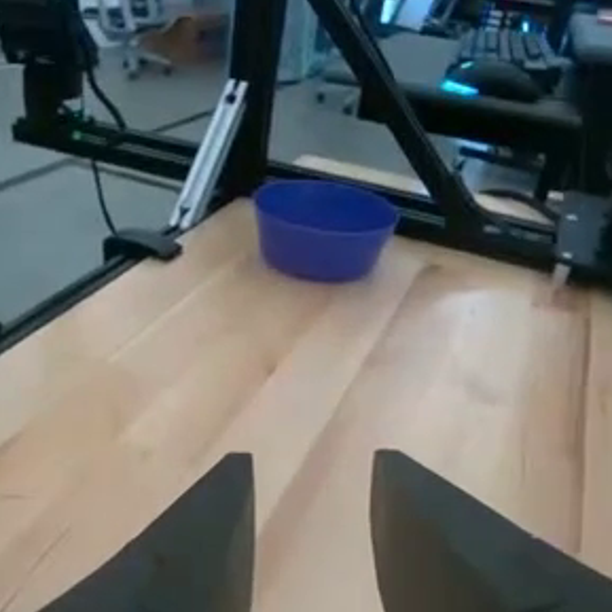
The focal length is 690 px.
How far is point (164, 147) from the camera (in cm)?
73.5
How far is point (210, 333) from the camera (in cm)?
46.2
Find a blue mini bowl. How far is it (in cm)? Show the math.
Location: (316, 253)
Endpoints: (259, 230), (392, 230)
Span in pixels = 392 − 259 = 133 px
Physical span ≈ 10.3 cm
Distance = focal length × physical span / span in pixels = 690 × 10.3 / 133 = 53.4 cm
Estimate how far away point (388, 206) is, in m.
0.566
